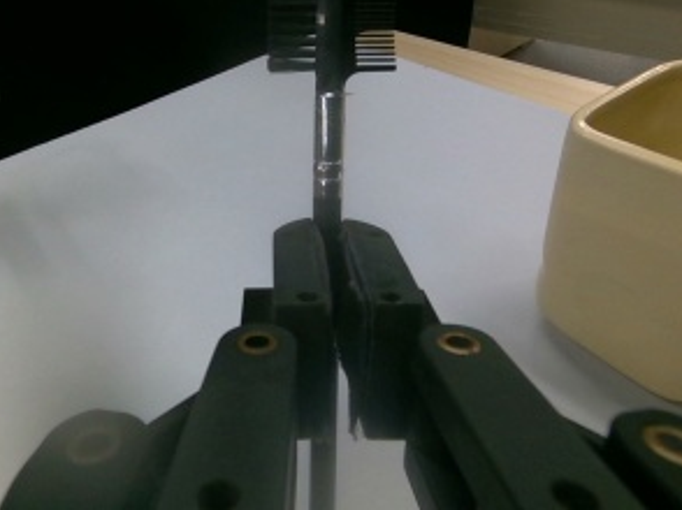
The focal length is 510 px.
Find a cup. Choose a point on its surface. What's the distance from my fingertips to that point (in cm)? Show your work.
Where the fingertips would meet: at (321, 259), depth ≈ 11.2 cm
Cup: at (657, 283), depth ≈ 18.1 cm
Forward = object depth − fingertip depth = 18.1 − 11.2 = 6.9 cm
Right of the fingertips ≈ 12.7 cm
Down from the fingertips ≈ 1.3 cm
Total distance = √(forward² + right² + down²) = √(6.9² + 12.7² + 1.3²) = 14.5 cm
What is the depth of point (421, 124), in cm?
42.5
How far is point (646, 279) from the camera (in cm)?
18.4
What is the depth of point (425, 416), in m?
0.07
